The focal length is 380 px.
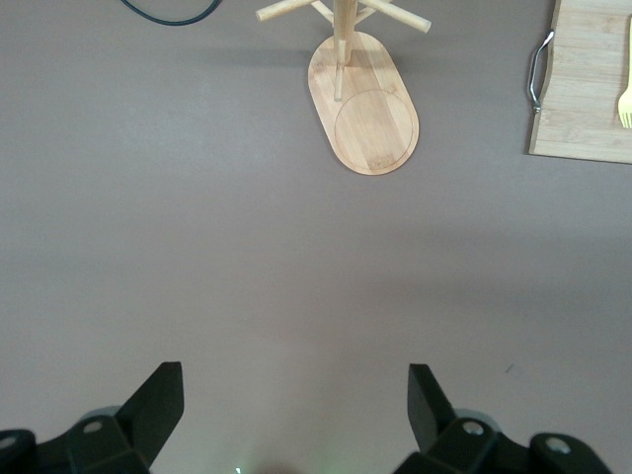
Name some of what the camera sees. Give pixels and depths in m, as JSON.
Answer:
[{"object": "rack", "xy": [369, 118], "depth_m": 0.584}]

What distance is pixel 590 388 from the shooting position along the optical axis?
65.6cm

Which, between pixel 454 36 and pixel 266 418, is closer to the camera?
pixel 454 36

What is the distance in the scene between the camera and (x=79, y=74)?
1.949ft

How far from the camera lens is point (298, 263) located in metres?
0.633

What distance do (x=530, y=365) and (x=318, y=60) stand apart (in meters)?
0.612

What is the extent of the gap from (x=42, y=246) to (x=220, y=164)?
337 mm

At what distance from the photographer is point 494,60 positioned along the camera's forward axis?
575 mm

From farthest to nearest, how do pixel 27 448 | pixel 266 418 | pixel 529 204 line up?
1. pixel 266 418
2. pixel 529 204
3. pixel 27 448

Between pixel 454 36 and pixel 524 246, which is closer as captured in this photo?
pixel 454 36

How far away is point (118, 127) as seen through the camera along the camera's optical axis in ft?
1.987

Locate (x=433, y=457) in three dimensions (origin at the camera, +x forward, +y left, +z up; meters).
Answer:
(0.088, -0.027, -0.050)

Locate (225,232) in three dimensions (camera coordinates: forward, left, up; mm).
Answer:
(628, 153, 14)

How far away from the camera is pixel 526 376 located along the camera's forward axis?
2.152 ft

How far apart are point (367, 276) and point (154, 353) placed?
39.5cm

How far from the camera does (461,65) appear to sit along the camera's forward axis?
0.577m

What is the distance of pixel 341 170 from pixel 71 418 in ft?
2.153

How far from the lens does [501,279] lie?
2.065 ft
